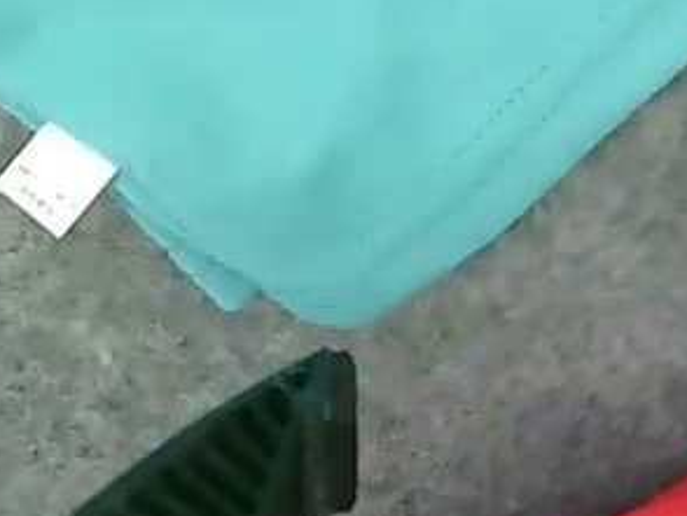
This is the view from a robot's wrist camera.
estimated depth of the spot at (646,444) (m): 0.228
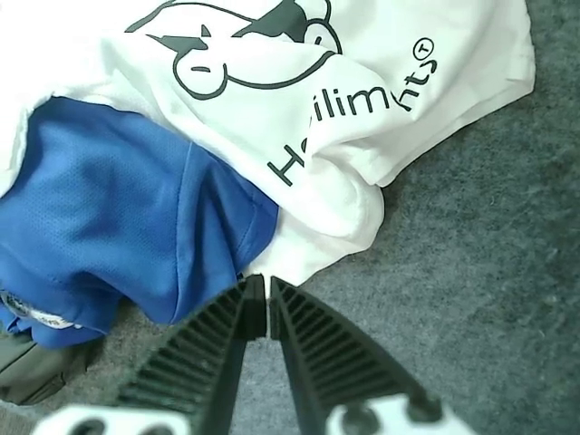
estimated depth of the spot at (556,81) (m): 0.227
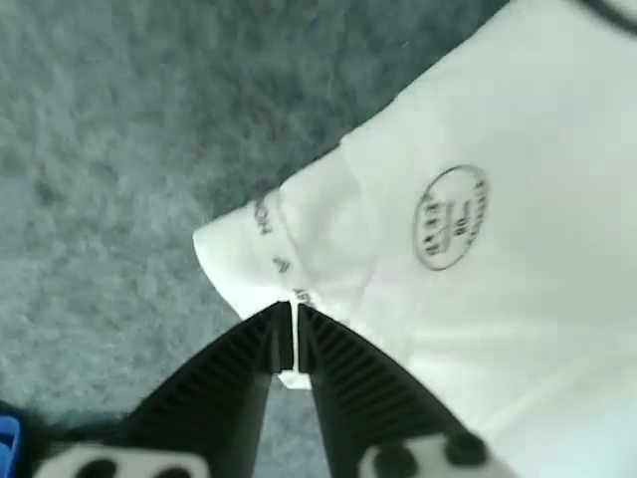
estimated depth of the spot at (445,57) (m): 0.119
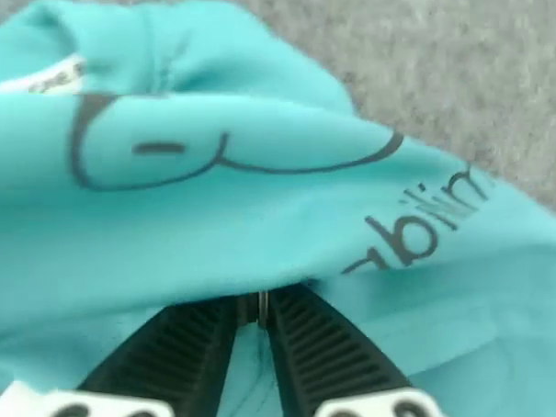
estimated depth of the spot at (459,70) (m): 0.141
